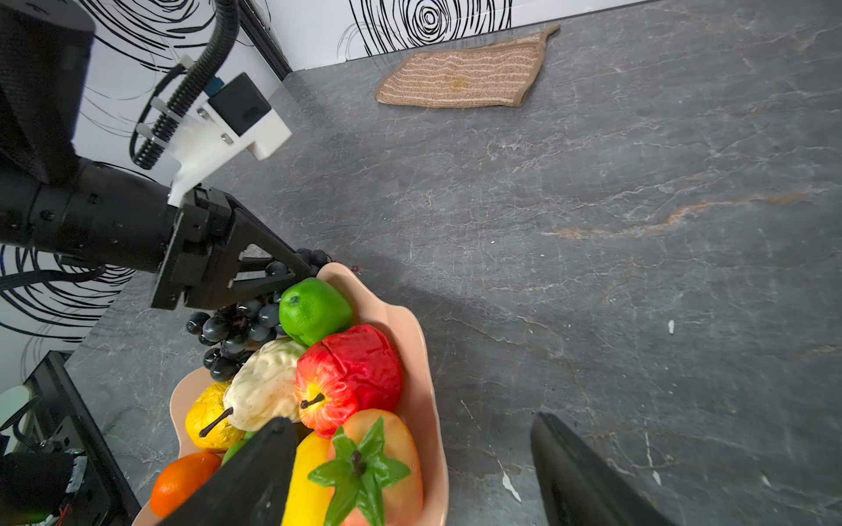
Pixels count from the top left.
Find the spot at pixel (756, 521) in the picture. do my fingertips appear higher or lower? The fingertips are higher in the picture.
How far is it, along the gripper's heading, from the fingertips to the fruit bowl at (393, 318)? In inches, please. About 4.4 inches along the axis.
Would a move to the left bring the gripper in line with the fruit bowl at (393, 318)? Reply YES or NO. YES
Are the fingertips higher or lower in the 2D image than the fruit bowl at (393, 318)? In the 2D image, the fingertips appear lower than the fruit bowl at (393, 318).
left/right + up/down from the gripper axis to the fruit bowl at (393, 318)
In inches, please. Move the gripper 0.4 inches left and 1.8 inches down.
